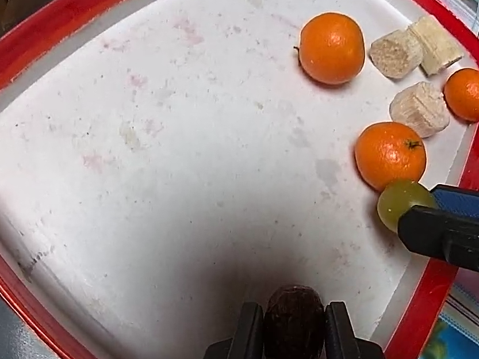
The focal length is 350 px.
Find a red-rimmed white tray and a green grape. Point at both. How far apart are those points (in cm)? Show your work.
Red-rimmed white tray: at (138, 161), depth ≈ 13.1 cm
Green grape: at (403, 193), depth ≈ 14.1 cm
Offset in the image plane ≈ 10.8 cm
Depth offset = 14.1 - 13.1 = 1.0 cm
Straight-line distance = √(offset in the image plane² + depth offset²) = √(10.8² + 1.0²) = 10.8 cm
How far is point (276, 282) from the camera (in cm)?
13.9
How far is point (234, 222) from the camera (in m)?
0.14
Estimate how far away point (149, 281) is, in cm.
12.1
